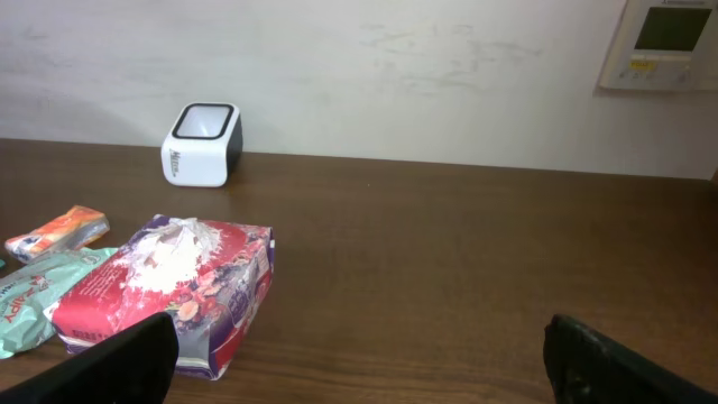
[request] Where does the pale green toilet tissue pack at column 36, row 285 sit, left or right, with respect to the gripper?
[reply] left
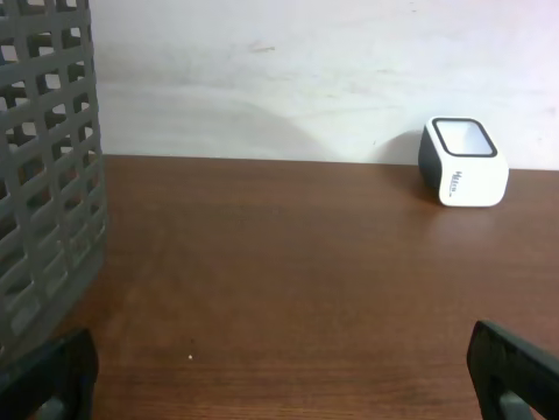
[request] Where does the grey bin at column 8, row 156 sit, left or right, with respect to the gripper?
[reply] left
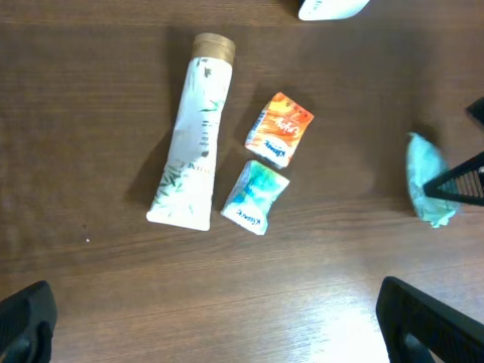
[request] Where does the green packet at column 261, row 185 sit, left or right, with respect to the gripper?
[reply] right
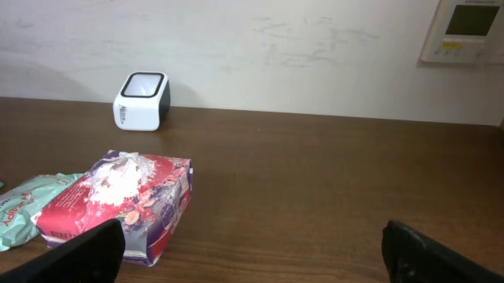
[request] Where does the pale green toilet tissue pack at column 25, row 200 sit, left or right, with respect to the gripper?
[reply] left
